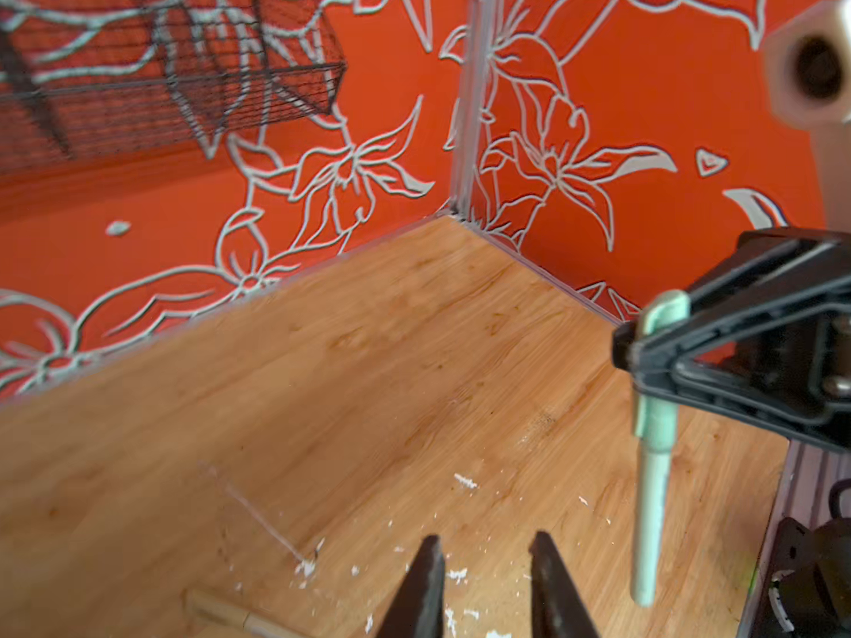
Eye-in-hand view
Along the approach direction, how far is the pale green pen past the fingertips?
~5.9 cm

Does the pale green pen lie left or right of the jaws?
right

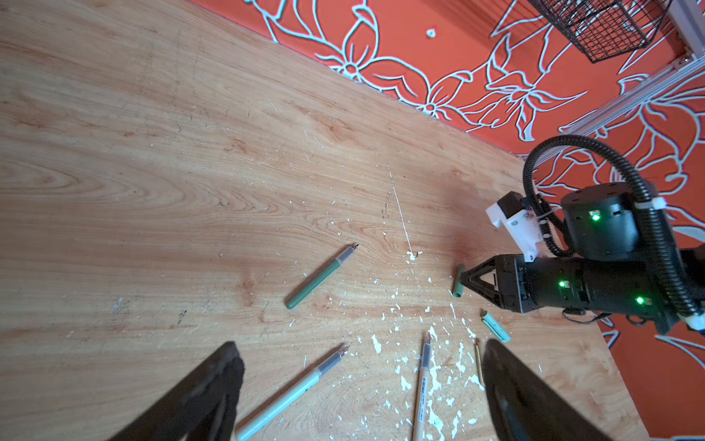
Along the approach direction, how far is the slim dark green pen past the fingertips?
~19.5 cm

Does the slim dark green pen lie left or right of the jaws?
left

